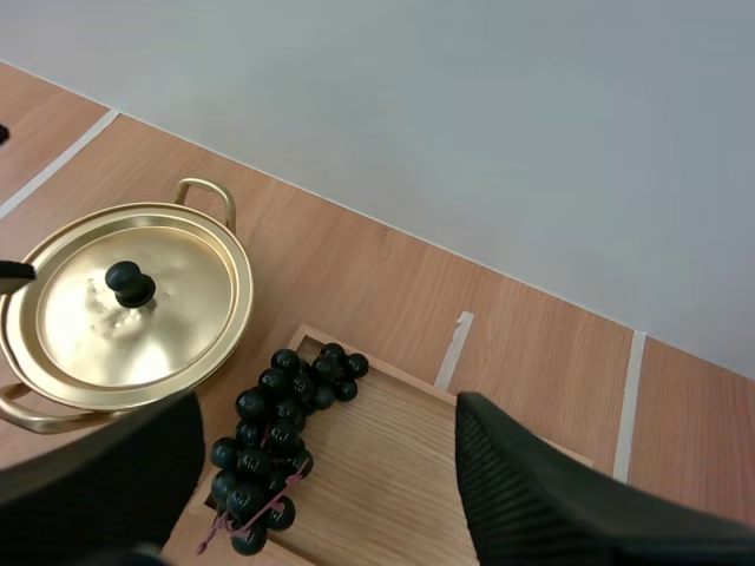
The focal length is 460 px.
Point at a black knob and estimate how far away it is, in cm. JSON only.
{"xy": [132, 285], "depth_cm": 31.2}
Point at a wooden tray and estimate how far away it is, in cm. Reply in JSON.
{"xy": [379, 501], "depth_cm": 34.1}
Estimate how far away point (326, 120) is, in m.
0.400
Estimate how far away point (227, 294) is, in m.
0.347
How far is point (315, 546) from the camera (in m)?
0.322
